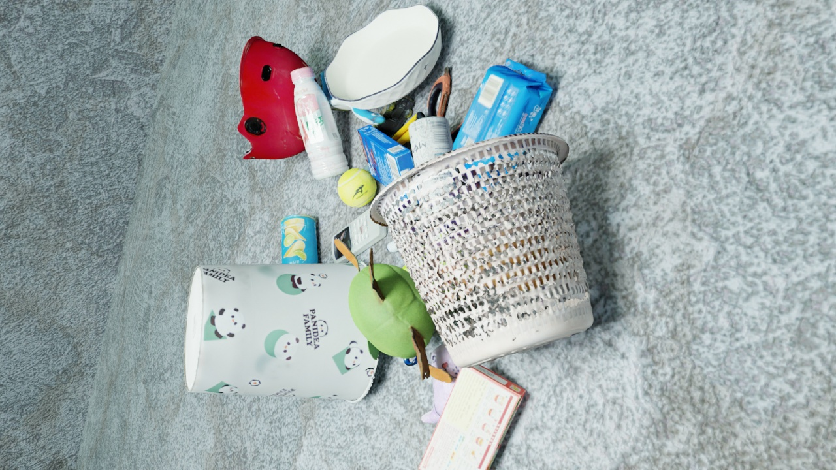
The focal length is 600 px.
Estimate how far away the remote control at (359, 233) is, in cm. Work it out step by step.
Opposite edges: (334, 261), (383, 225)
Actual size across the line of sight ≈ 10.3 cm
Size in the image = √((383 − 334)² + (261 − 225)²) = 61 px
Distance = focal length × actual size / size in the image = 600 × 10.3 / 61 = 101.3 cm
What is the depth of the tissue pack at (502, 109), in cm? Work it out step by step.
Opposite edges: (508, 58), (467, 145)
Actual size across the line of sight ≈ 12.1 cm
Size in the image = √((508 − 467)² + (145 − 58)²) = 96 px
Distance = focal length × actual size / size in the image = 600 × 12.1 / 96 = 75.6 cm
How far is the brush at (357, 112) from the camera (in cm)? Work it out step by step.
Opposite edges: (319, 76), (382, 123)
Actual size across the line of sight ≈ 13.8 cm
Size in the image = √((382 − 319)² + (123 − 76)²) = 79 px
Distance = focal length × actual size / size in the image = 600 × 13.8 / 79 = 104.8 cm
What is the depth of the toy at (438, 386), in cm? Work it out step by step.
Opposite edges: (443, 344), (432, 423)
Actual size across the line of sight ≈ 10.3 cm
Size in the image = √((443 − 432)² + (423 − 344)²) = 80 px
Distance = focal length × actual size / size in the image = 600 × 10.3 / 80 = 77.2 cm
